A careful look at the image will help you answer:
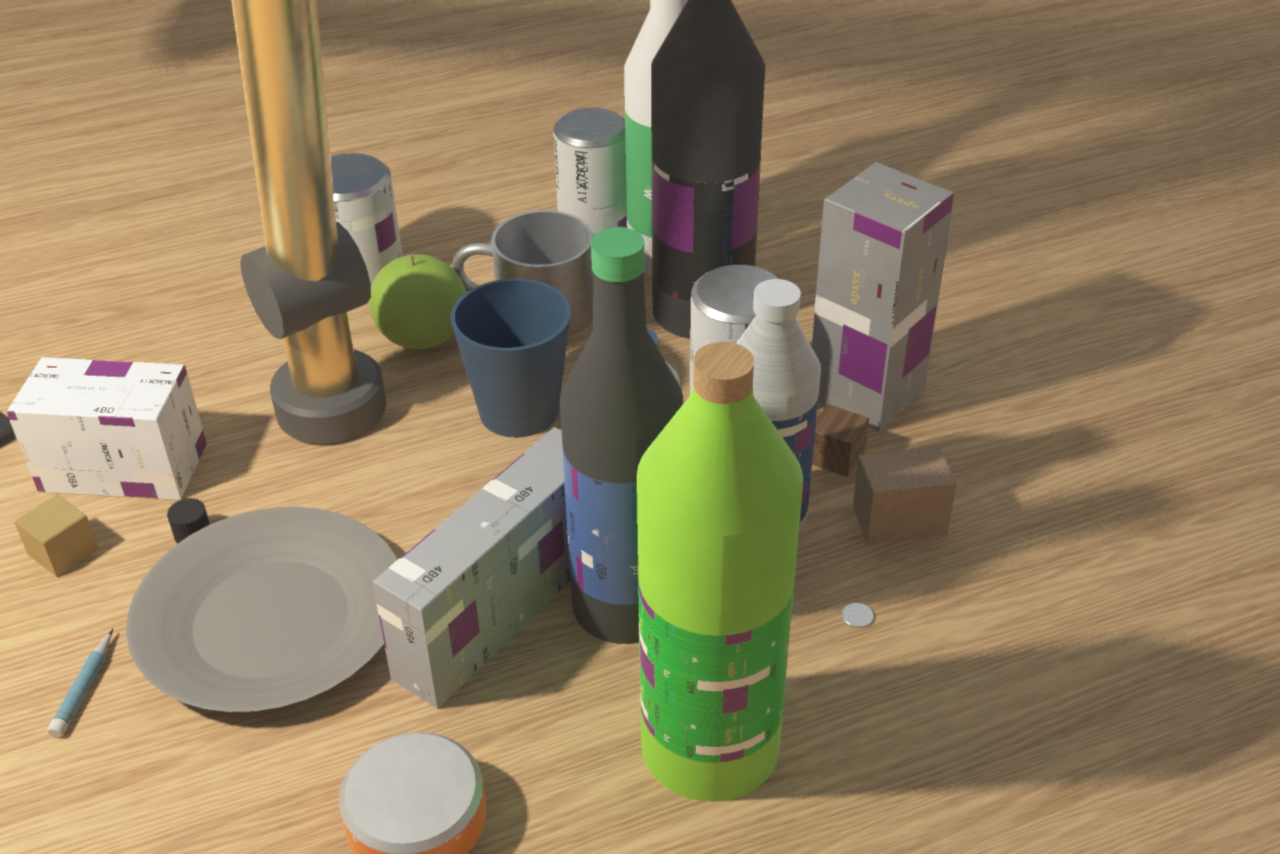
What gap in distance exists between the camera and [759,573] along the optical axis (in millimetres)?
767

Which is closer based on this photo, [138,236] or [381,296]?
[381,296]

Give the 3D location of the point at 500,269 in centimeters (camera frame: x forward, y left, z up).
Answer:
(121.4, 11.6, 13.1)

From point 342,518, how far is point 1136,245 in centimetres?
76.6

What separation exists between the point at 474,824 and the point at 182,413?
1.375 feet

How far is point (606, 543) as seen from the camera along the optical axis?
36.48 inches

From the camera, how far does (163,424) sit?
1.059 m

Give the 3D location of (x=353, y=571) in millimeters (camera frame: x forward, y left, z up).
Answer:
(1030, 202, -102)

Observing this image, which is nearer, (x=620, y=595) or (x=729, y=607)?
(x=729, y=607)

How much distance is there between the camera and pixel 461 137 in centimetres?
150.0

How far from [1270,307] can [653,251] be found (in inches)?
21.27

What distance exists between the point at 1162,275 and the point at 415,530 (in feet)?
2.317

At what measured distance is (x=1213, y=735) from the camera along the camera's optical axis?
92.7 cm

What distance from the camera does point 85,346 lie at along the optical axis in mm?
1243

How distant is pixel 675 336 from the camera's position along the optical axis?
1.245 m

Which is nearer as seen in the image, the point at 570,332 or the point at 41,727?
the point at 41,727

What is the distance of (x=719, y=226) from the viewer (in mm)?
1166
